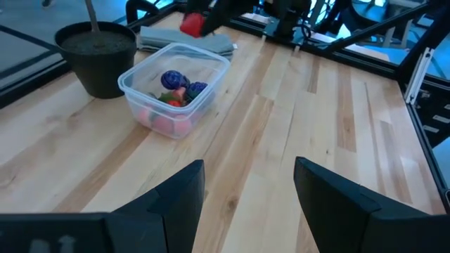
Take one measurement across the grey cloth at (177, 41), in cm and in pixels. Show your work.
Physical size ≈ 23.0 cm
Opposite edges: (141, 38), (234, 47)
Size in the image = √((234 - 141)² + (47 - 38)²) = 93 px
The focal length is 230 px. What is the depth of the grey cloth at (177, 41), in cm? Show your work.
Depth = focal length × physical size / size in the image = 230 × 23.0 / 93 = 56.9 cm
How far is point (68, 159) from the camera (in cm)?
32.0
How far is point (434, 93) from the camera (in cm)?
65.7
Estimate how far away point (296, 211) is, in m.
0.324
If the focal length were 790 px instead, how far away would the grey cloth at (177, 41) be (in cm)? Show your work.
Depth = focal length × physical size / size in the image = 790 × 23.0 / 93 = 195.4 cm
